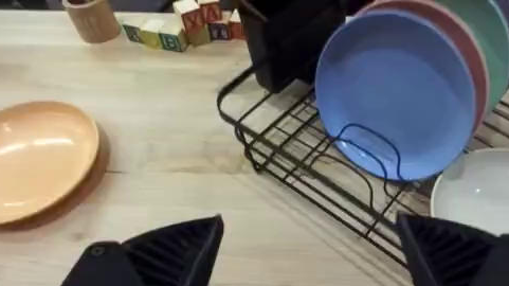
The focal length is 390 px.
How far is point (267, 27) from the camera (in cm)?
40.6
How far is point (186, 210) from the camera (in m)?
0.43
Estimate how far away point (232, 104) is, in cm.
51.9
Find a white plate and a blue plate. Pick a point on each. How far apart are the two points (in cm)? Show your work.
White plate: pixel (505, 191), depth ≈ 42.0 cm
Blue plate: pixel (395, 84), depth ≈ 39.9 cm
Difference across the image ≈ 16.6 cm
Depth difference = 42.0 - 39.9 = 2.1 cm
Straight-line distance = √(difference across the image² + depth difference²) = √(16.6² + 2.1²) = 16.7 cm
